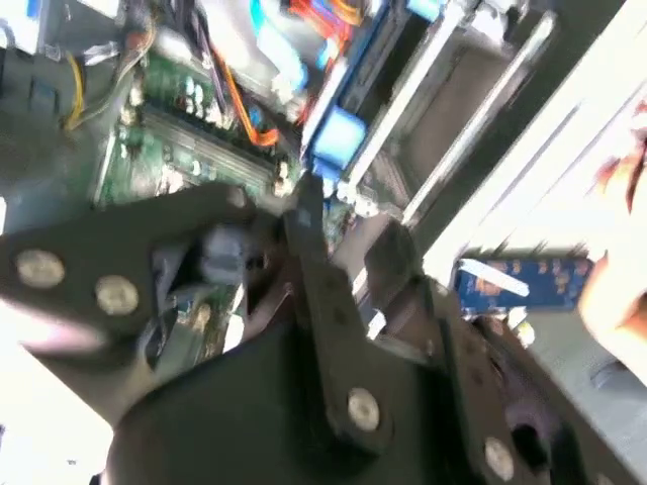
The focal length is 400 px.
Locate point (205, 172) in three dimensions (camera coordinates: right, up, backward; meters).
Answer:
(-0.115, 0.067, -0.395)

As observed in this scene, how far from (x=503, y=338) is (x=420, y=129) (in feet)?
0.959

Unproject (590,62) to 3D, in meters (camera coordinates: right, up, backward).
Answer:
(0.244, 0.162, -0.360)

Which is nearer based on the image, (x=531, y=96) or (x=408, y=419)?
(x=408, y=419)

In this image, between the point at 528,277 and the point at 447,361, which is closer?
the point at 447,361

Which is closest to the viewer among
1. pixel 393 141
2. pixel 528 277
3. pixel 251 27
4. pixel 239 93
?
pixel 239 93

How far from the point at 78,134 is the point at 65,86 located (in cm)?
4.6

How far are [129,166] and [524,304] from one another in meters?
0.474

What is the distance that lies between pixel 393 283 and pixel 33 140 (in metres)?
0.341

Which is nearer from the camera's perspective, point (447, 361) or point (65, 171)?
point (447, 361)

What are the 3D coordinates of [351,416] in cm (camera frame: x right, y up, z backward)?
(0.4, -2.7, -6.2)

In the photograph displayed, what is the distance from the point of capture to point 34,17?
0.199 meters

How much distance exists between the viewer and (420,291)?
11.5 cm

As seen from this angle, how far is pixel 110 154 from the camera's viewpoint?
0.391 m

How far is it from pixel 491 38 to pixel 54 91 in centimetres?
37.4

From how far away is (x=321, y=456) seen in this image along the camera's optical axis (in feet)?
0.197

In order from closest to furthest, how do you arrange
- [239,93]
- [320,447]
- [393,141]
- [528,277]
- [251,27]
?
[320,447] → [239,93] → [251,27] → [393,141] → [528,277]

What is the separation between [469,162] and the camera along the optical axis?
0.226 metres

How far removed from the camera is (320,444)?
2.40 inches

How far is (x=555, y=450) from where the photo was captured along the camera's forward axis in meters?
0.085

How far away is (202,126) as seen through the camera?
1.194 feet

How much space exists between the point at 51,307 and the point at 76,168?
0.346 m

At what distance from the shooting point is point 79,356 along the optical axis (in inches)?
2.47
